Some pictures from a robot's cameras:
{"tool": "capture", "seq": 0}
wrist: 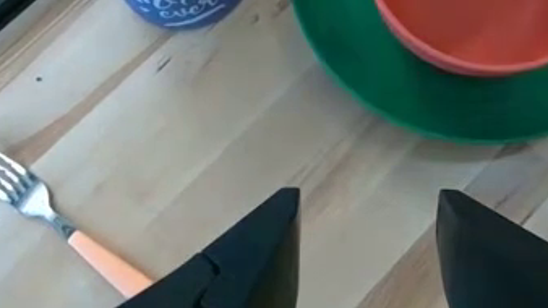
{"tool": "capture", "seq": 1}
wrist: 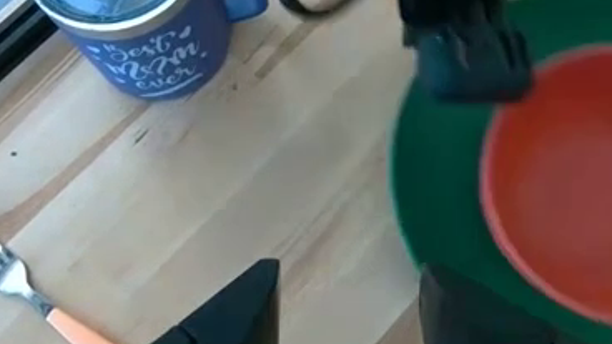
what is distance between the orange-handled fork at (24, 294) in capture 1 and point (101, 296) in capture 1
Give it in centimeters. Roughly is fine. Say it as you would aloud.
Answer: five centimetres
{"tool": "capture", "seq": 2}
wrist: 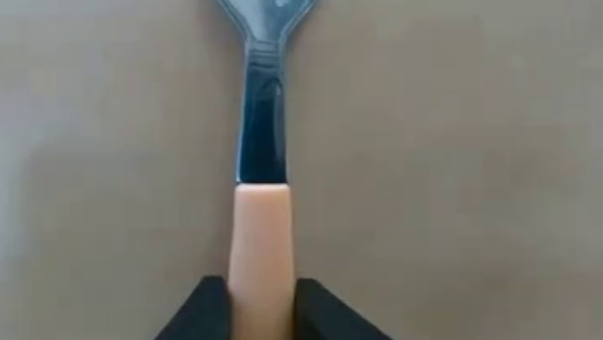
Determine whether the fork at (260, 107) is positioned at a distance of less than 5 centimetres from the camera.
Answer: no
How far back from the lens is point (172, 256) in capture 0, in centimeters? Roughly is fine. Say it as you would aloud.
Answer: thirty-seven centimetres
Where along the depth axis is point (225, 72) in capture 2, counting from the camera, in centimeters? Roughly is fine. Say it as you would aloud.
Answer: eleven centimetres
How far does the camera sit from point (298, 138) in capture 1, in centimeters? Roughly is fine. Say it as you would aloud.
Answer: thirty-eight centimetres
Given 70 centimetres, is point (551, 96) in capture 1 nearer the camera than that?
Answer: yes
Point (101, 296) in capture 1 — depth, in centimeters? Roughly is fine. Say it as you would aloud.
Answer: thirty-six centimetres
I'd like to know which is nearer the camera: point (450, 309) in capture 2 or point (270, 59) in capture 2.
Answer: point (270, 59) in capture 2
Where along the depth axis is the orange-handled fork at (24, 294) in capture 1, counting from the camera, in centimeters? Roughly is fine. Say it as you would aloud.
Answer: thirty-six centimetres
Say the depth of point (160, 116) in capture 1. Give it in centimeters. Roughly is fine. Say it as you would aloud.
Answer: thirty-nine centimetres
